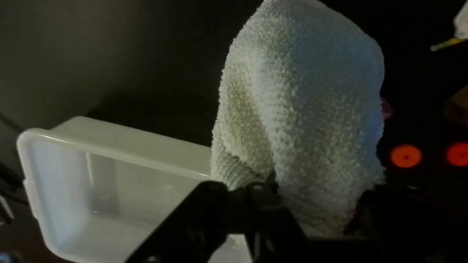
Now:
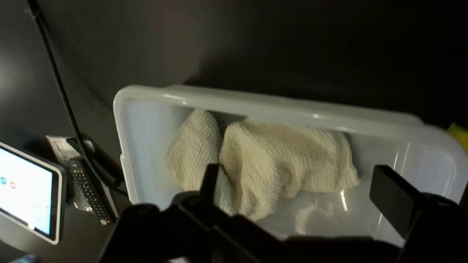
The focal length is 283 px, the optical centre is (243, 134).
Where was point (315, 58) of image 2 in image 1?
[196, 110]
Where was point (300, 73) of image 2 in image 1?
[184, 117]
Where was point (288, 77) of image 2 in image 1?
[176, 119]
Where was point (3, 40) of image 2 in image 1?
out of view
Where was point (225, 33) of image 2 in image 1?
[123, 77]
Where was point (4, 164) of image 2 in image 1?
out of view
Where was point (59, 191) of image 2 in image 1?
out of view
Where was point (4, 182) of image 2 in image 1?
out of view
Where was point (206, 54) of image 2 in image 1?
[105, 89]
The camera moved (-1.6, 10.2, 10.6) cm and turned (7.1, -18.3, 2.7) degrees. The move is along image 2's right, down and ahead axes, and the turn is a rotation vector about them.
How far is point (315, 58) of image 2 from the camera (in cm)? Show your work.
In image 1: (196, 110)
Lens distortion: small
Corrected for the turn = (196, 110) rotated by (-7.1, 18.3, -2.7) degrees = (287, 146)
Parallax in y = 146 - 58 = 88 px
Pixels from centre = 146 - 134 = 12 px
Depth = (focal length * move down - pixels from centre * move ahead) / parallax = (283 * 10.2 - 12 * 10.6) / 88 = (2886.6 - 127.2) / 88 = 2759.4 / 88 = 31.4 cm
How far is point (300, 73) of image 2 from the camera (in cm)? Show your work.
In image 1: (184, 117)
Lens distortion: small
Corrected for the turn = (184, 117) rotated by (-7.1, 18.3, -2.7) degrees = (276, 153)
Parallax in y = 153 - 73 = 80 px
Pixels from centre = 153 - 134 = 19 px
Depth = (focal length * move down - pixels from centre * move ahead) / parallax = (283 * 10.2 - 19 * 10.6) / 80 = (2886.6 - 201.4) / 80 = 2685.2 / 80 = 33.6 cm
